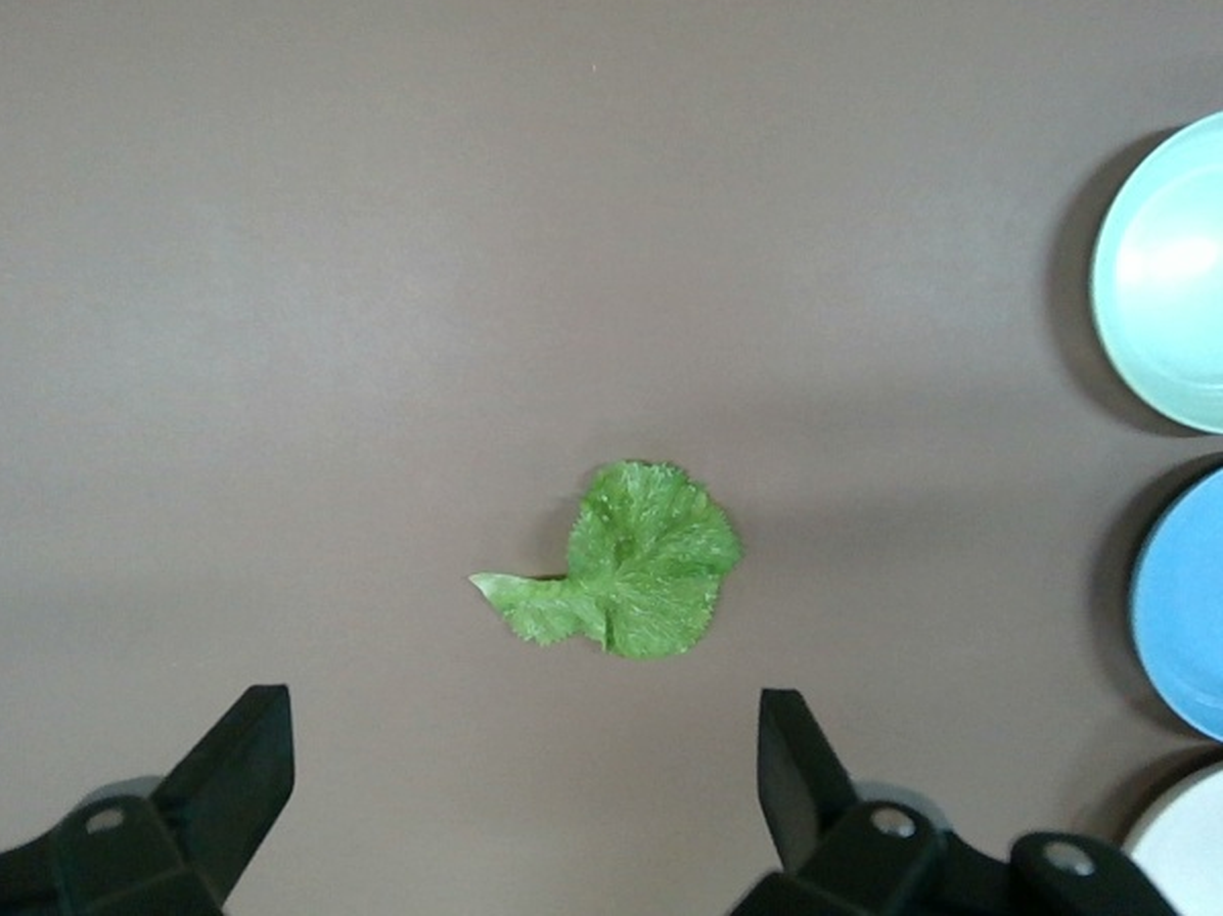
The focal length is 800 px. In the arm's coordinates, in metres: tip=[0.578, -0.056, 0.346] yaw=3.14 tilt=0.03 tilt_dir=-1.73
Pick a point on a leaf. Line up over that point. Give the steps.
Leaf: pixel (653, 546)
Going straight down, the gripper lands at: (557, 500)
Gap right in the image ~ 0.061 m
Gap up in the image ~ -0.030 m
Image right, in the arm's axes = (cos(yaw), sin(yaw)) = (cos(3.14), sin(3.14)) = (-1.000, 0.002)
Image up, in the arm's axes = (-sin(yaw), cos(yaw)) = (-0.002, -1.000)
Move = gap right * image right + gap up * image up = 0.061 * (-1.000, 0.002) + (-0.030) * (-0.002, -1.000) = (-0.061, 0.030) m
Goal = tip + move = (0.578, -0.056) + (-0.061, 0.030) = (0.517, -0.026) m
Distance to move = sqrt((-0.061)**2 + 0.030**2) = 0.068 m
Lined up already (within 0.02 m)? 0.068 >= 0.02, so no
